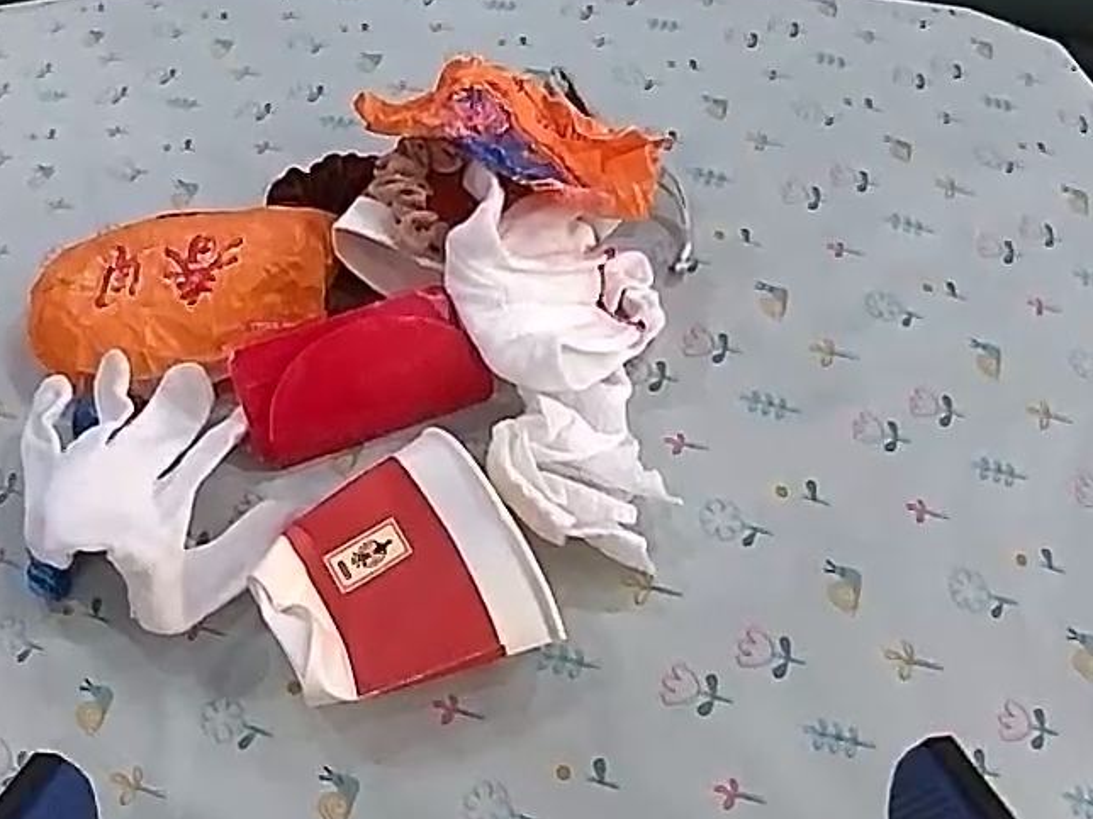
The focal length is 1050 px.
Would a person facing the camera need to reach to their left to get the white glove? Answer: no
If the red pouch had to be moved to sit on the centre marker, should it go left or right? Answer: right
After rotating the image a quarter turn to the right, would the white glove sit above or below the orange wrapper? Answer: above
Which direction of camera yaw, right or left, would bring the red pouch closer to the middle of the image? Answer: left
